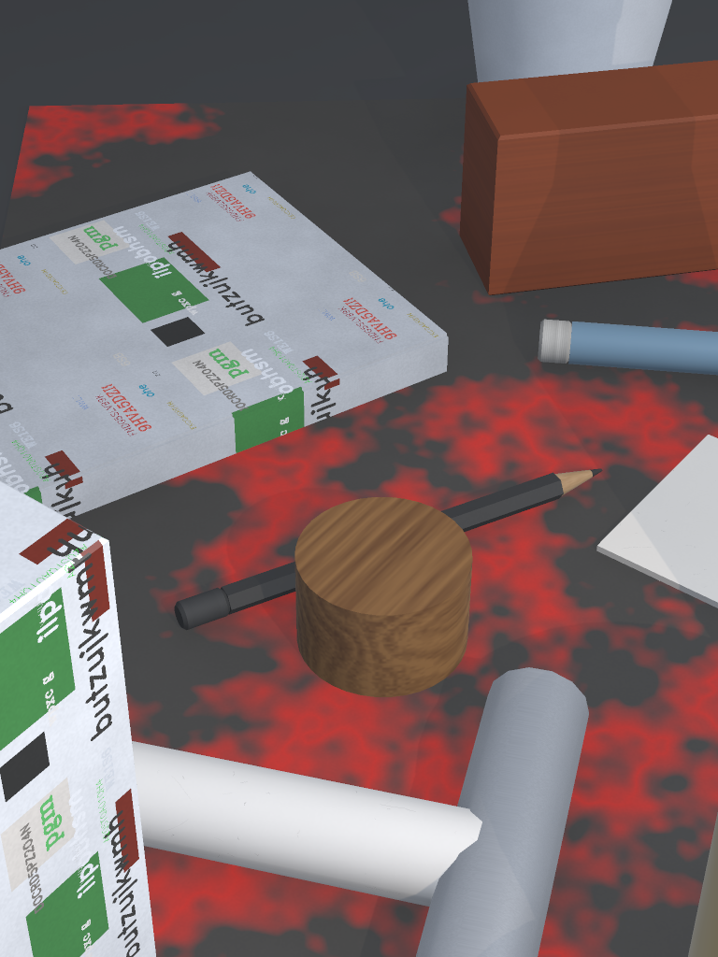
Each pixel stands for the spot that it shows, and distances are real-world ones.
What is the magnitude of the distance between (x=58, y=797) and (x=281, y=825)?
118 millimetres

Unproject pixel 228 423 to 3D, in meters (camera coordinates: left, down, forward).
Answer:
(0.041, -0.017, 0.555)

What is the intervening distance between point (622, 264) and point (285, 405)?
5.92 inches

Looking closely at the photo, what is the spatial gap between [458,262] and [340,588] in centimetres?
21.8

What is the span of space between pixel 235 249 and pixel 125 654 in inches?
7.53

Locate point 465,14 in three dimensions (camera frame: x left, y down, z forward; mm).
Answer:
(-50, -218, 824)

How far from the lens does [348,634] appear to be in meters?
0.469

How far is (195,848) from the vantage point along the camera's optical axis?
425 mm

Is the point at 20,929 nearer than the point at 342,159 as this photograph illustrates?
Yes

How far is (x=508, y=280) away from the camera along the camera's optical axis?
2.074 ft

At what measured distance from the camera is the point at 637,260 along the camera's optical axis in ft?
2.095

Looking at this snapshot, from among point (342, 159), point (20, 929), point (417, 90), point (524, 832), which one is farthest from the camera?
point (417, 90)

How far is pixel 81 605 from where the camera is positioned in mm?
291

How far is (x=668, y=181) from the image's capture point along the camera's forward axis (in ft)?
2.034

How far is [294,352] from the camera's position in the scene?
22.89 inches

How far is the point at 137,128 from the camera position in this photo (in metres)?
0.733

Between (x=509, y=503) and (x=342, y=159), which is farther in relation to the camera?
(x=342, y=159)
